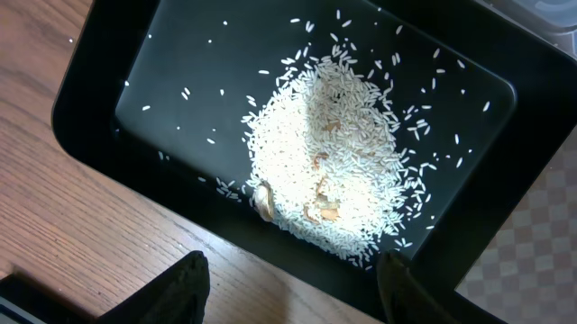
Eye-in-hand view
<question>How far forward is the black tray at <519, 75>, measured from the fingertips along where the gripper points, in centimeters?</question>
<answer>Around 12.1 cm forward.</answer>
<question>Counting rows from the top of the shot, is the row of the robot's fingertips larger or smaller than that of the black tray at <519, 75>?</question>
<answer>The row number is larger for the robot's fingertips.</answer>
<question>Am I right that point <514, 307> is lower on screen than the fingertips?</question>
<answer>Yes.</answer>
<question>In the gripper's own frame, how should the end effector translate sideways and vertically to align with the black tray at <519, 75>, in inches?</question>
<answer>It's 5.8 in to the right and 1.6 in up.</answer>
